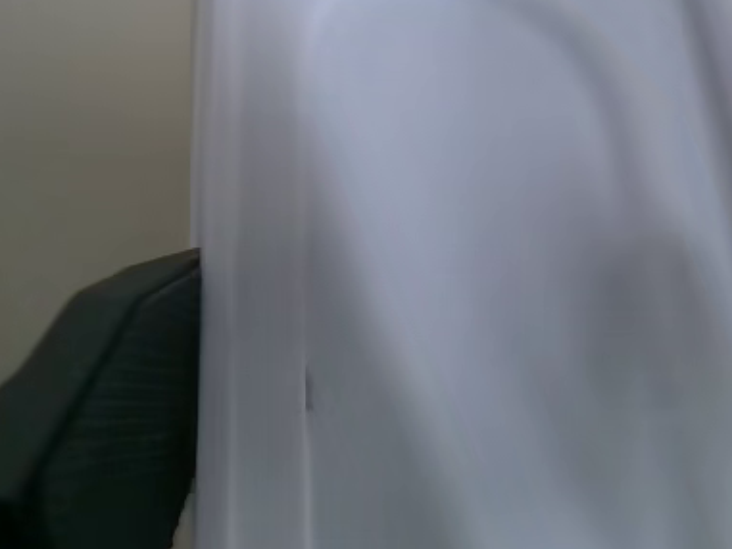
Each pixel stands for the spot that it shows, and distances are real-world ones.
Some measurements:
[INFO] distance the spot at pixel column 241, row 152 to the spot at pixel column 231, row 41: 2 cm
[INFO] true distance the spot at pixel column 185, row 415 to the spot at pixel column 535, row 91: 8 cm
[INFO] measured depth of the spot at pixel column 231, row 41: 11 cm
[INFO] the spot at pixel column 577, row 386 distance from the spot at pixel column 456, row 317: 2 cm
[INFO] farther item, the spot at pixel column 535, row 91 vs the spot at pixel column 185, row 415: the spot at pixel column 535, row 91
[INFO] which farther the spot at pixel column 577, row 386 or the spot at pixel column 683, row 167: the spot at pixel column 683, row 167
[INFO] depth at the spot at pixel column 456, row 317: 11 cm
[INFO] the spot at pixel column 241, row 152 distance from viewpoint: 10 cm
